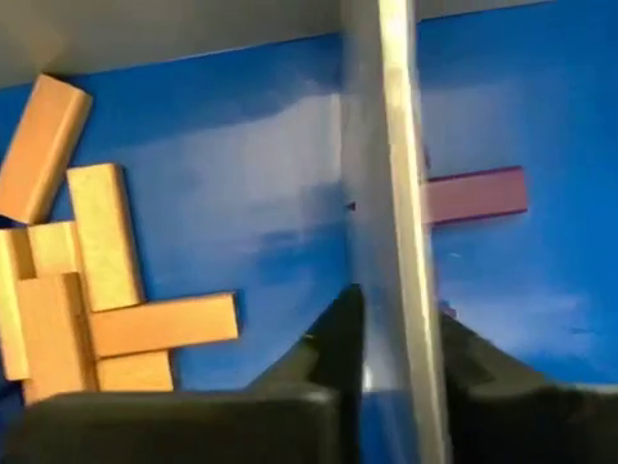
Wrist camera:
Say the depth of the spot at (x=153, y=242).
22.2 centimeters
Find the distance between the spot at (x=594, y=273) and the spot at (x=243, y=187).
18.5 centimeters
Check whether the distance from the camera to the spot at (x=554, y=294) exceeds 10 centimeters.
Yes
